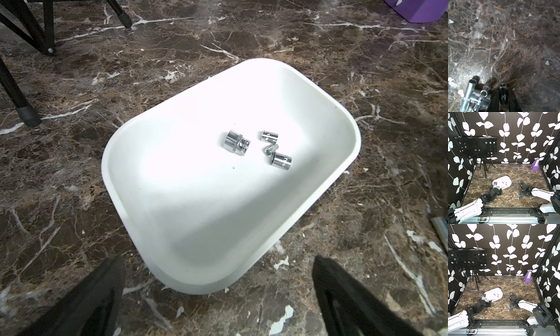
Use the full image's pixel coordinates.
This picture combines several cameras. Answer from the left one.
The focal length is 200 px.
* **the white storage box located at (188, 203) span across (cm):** 16
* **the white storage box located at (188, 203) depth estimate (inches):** 9
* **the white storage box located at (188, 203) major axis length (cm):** 24
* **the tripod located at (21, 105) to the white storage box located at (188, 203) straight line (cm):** 23
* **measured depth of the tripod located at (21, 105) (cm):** 24
